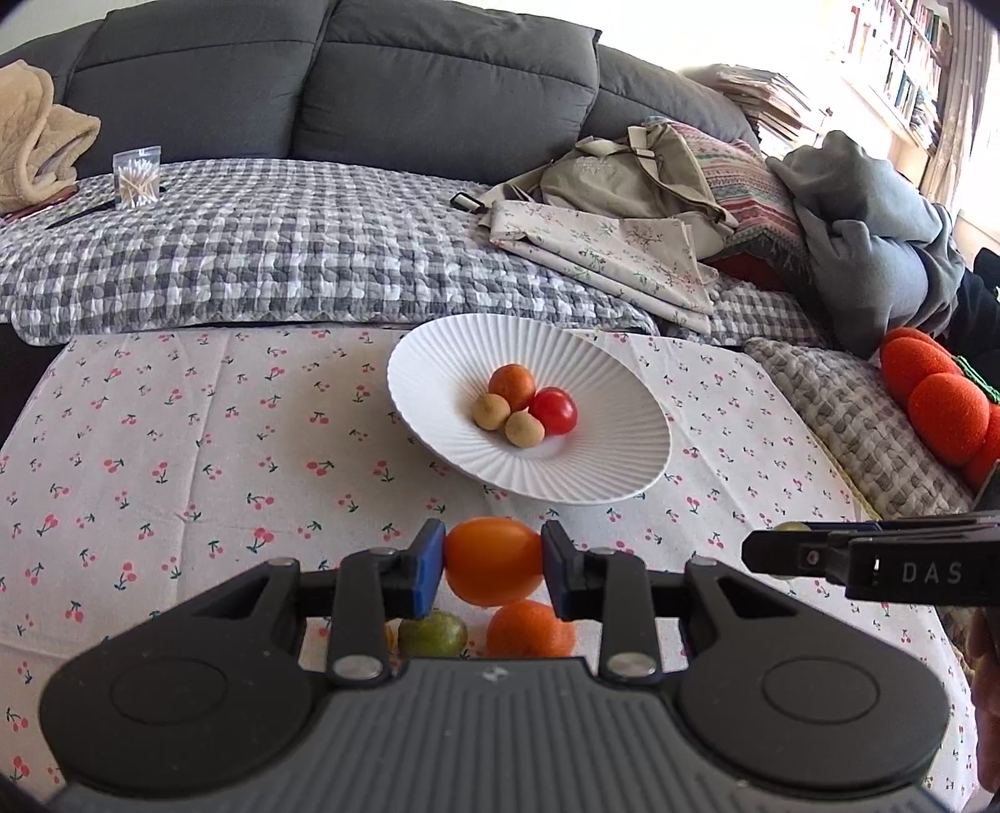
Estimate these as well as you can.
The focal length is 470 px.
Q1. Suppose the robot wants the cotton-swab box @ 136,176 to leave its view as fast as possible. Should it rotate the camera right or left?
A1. Right.

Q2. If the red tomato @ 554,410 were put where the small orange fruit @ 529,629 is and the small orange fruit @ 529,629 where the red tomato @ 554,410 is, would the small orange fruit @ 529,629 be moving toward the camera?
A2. No.

